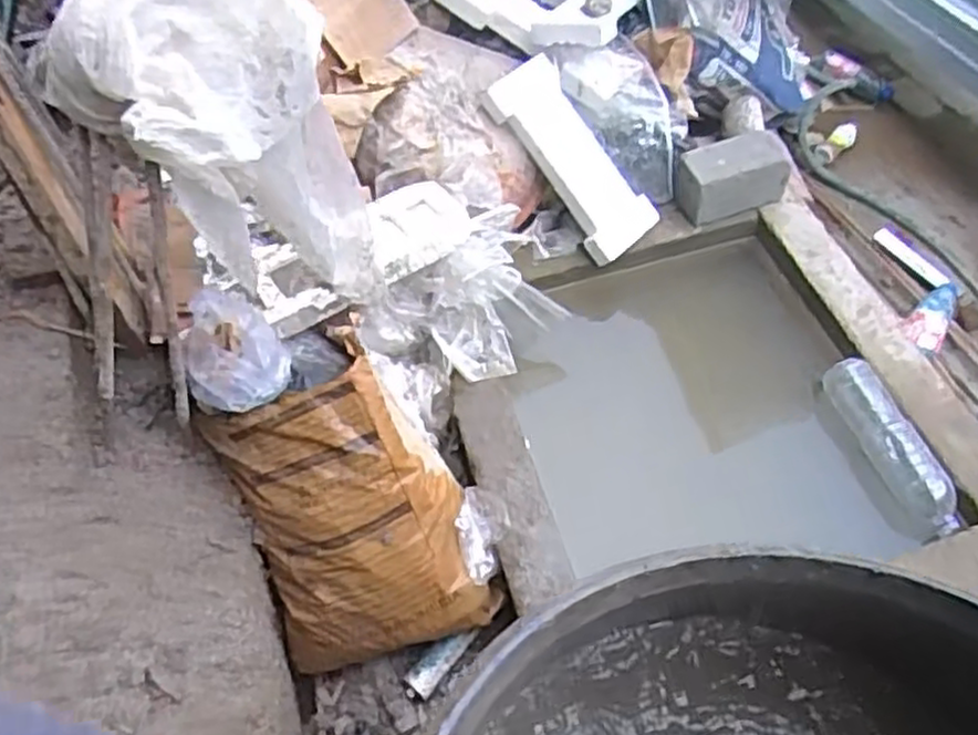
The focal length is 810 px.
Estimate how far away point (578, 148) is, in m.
1.53
